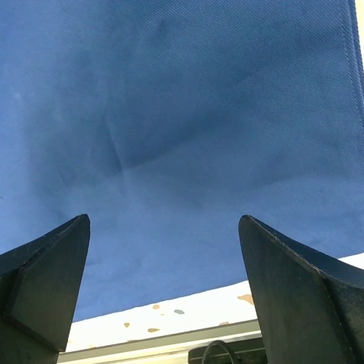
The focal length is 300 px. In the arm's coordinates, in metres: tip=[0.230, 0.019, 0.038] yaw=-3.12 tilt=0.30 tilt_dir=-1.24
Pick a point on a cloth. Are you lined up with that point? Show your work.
Cloth: pixel (146, 114)
Where the gripper would land: (168, 192)
Gap right in the picture ~ -0.011 m
Gap up in the picture ~ 0.047 m
Picture right, in the arm's axes = (cos(yaw), sin(yaw)) = (cos(-3.12), sin(-3.12)) = (-1.000, -0.022)
Picture up, in the arm's axes = (-sin(yaw), cos(yaw)) = (0.022, -1.000)
Move = gap right * picture right + gap up * picture up = -0.011 * (-1.000, -0.022) + 0.047 * (0.022, -1.000) = (0.012, -0.047) m
New position = tip + move = (0.230, 0.019) + (0.012, -0.047) = (0.242, -0.028) m
Length of the move = sqrt(0.012**2 + (-0.047)**2) = 0.049 m
Lined up (within 0.02 m)? 0.049 >= 0.02, so no
